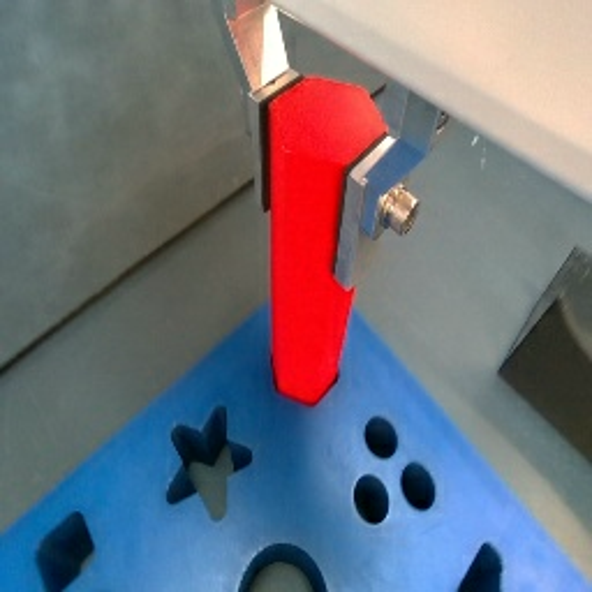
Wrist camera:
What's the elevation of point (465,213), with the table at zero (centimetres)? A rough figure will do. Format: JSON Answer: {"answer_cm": 0}
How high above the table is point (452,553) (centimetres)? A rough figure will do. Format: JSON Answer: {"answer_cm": 5}
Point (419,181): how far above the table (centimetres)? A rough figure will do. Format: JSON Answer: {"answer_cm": 0}
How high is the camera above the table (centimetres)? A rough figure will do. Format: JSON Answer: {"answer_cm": 24}
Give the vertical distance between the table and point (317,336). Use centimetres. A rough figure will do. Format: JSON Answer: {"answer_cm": 10}
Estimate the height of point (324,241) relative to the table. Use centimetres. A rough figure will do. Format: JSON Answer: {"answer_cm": 15}
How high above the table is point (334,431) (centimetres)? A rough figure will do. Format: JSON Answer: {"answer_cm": 5}
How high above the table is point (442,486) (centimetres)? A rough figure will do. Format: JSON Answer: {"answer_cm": 5}
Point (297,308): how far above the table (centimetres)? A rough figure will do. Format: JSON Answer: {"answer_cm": 11}
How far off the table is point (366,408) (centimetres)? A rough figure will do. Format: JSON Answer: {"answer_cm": 5}
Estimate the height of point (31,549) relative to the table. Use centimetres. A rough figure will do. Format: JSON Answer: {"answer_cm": 5}
